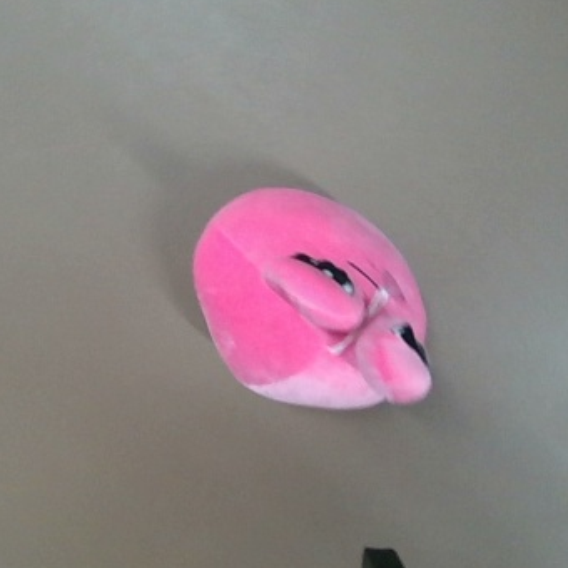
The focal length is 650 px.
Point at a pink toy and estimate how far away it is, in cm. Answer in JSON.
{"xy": [309, 294], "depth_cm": 36.2}
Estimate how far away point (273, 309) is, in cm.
42.2
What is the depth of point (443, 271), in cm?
53.6
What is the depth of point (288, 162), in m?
0.530
